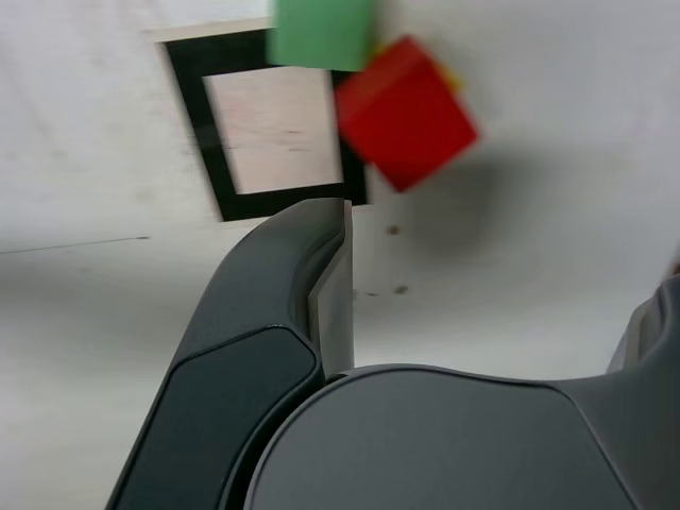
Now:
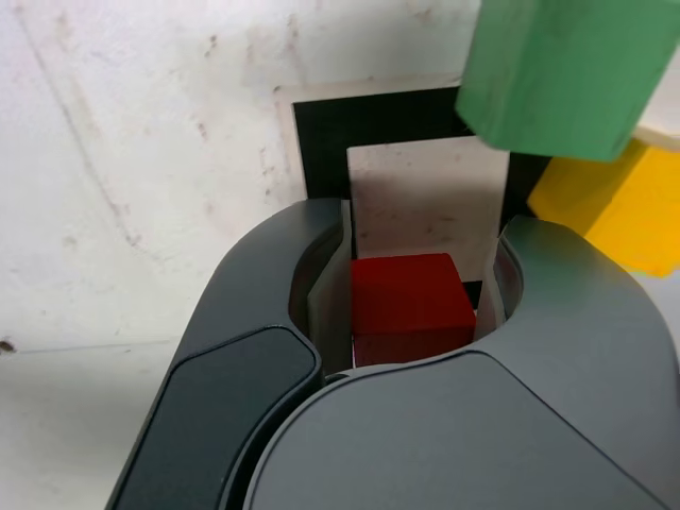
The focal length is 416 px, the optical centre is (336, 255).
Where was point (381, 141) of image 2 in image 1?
[231, 71]
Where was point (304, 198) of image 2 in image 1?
[183, 117]
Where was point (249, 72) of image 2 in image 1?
[122, 19]
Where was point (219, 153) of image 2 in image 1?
[112, 83]
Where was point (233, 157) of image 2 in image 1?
[123, 86]
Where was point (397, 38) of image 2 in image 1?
out of view
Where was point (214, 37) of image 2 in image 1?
out of view
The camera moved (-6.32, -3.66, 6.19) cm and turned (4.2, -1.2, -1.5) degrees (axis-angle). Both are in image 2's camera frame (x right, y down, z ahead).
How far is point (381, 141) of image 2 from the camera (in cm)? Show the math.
Same point in image 1: (231, 71)
Lens distortion: small
Without the rotation = (231, 71) rotated by (-4.2, 1.2, 1.5) degrees = (247, 105)
Disparity in x = 247 − 381 = -134 px
Pixels from centre = 247 − 336 = -89 px
Depth = (focal length × move right − pixels from centre × move ahead) ÷ disparity = (416 × (-6.32) − (-89) × 6.19) ÷ (-134) = (-2629.12 − (-550.91)) ÷ (-134) = -2078.21 ÷ (-134) = 15.5 cm
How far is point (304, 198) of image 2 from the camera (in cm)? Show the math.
Same point in image 1: (183, 117)
Lens distortion: small
Without the rotation = (183, 117) rotated by (-4.2, 1.2, 1.5) degrees = (199, 147)
Disparity in x = 199 − 304 = -105 px
Pixels from centre = 199 − 336 = -137 px
Depth = (focal length × move right − pixels from centre × move ahead) ÷ disparity = (416 × (-6.32) − (-137) × 6.19) ÷ (-105) = (-2629.12 − (-848.03)) ÷ (-105) = -1781.09 ÷ (-105) = 17.0 cm
